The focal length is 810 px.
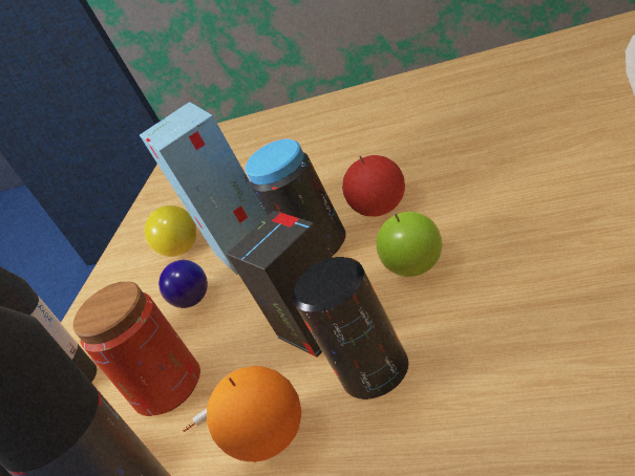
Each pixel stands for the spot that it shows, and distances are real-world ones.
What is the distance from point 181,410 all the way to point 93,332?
0.127m

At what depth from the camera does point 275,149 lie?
2.899 ft

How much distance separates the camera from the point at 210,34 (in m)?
1.233

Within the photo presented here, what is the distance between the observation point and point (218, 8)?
120.2 cm

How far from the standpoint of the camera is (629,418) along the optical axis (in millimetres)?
609

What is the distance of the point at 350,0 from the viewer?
1149mm

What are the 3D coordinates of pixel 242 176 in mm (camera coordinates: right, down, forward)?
(-85, -70, 931)

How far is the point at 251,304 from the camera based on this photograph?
91.6 centimetres

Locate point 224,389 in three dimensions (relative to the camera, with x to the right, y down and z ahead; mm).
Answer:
(-81, 131, 703)

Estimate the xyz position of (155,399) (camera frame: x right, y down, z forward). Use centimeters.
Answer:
(-16.2, 16.2, 81.3)

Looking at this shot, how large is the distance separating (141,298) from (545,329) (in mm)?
379

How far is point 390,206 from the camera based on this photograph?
0.919 meters

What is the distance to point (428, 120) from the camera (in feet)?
3.512

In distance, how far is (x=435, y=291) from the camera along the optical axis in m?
0.807
